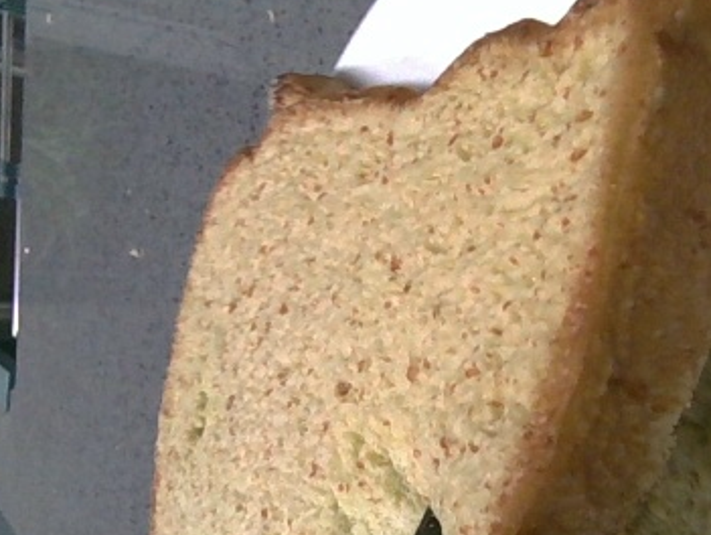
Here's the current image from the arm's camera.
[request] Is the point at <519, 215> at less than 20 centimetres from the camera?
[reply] Yep
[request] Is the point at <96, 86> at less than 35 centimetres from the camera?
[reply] Nope
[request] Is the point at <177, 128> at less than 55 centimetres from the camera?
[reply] Yep
